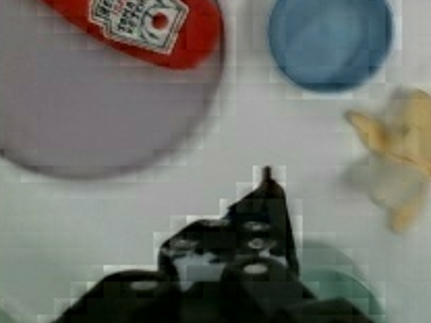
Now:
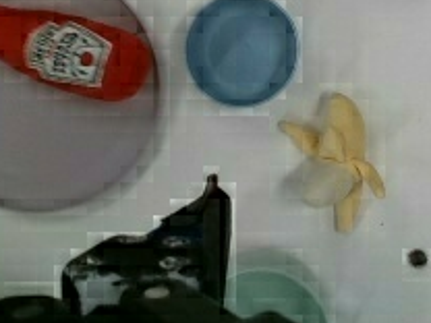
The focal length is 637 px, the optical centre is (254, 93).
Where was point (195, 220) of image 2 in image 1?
on the gripper
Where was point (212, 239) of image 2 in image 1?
on the gripper
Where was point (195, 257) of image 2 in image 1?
on the gripper
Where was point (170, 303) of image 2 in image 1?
on the gripper
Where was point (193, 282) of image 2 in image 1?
on the gripper
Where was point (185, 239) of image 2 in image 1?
on the gripper
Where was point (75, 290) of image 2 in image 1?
on the gripper
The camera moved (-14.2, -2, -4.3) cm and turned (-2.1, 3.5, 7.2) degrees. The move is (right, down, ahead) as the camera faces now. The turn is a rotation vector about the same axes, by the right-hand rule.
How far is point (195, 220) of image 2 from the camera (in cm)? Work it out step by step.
Same point in image 1: it moves with the camera, so can't triangulate
Depth by eye ~ 13.4 cm
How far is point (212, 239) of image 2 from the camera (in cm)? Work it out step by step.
Same point in image 1: it moves with the camera, so can't triangulate
Depth by eye ~ 12.6 cm
